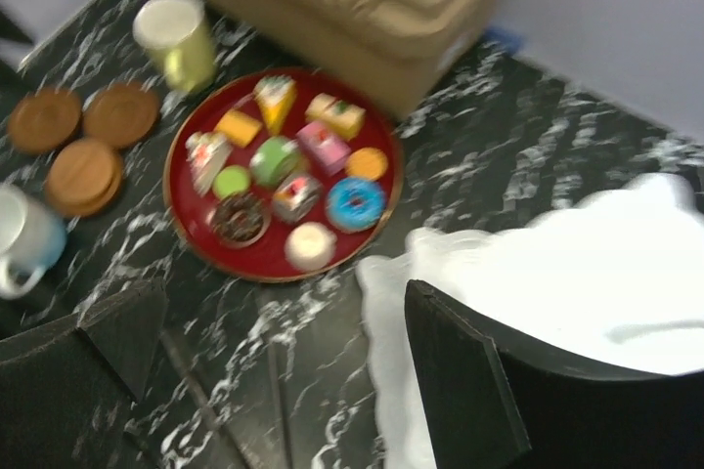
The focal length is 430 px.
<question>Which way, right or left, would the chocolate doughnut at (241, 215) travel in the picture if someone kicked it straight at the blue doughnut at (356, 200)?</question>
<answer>Right.</answer>
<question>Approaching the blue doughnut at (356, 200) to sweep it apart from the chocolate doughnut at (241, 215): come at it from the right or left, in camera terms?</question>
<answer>Left.</answer>
